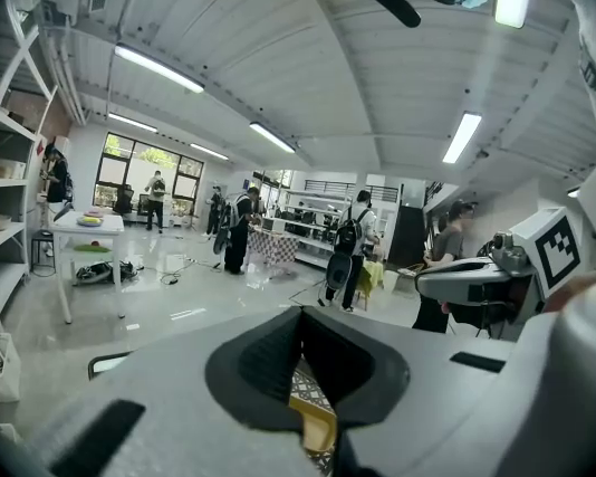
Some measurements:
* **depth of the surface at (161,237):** 137.8 inches.
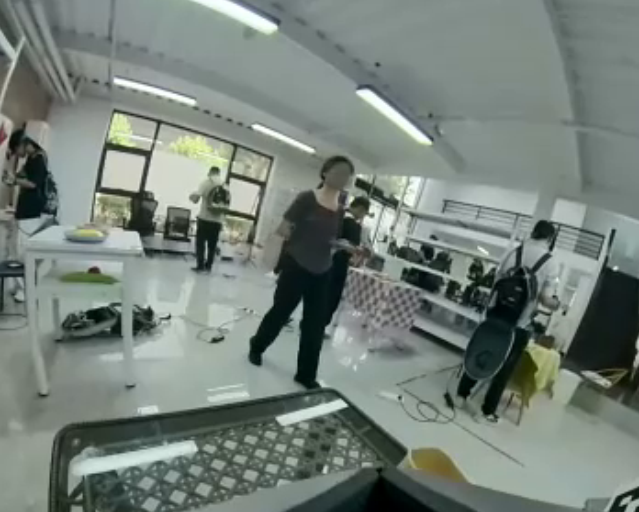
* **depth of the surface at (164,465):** 13.6 inches.
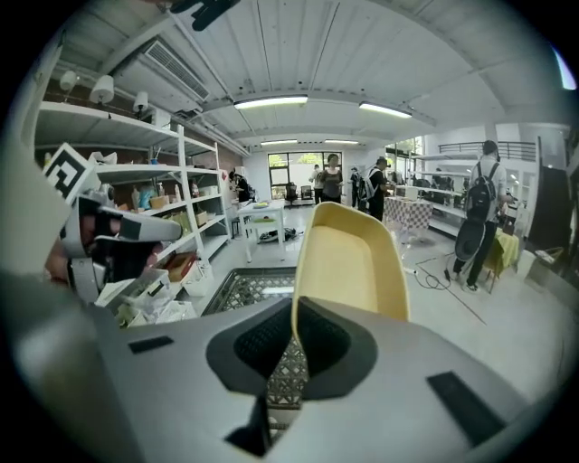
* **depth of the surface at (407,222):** 77.3 inches.
